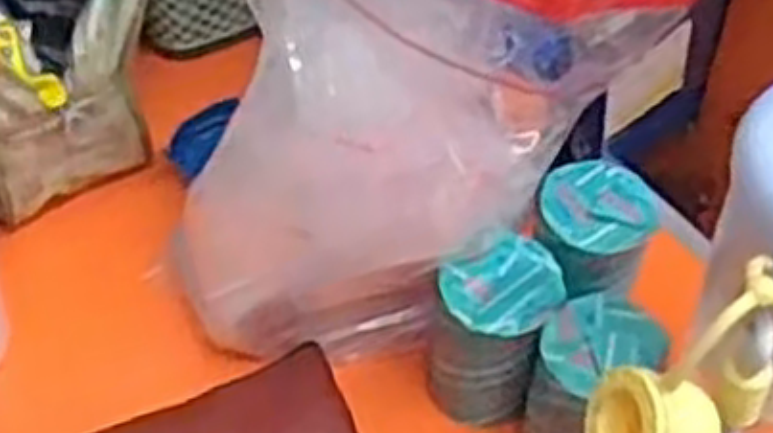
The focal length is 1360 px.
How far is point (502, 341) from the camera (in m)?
0.55
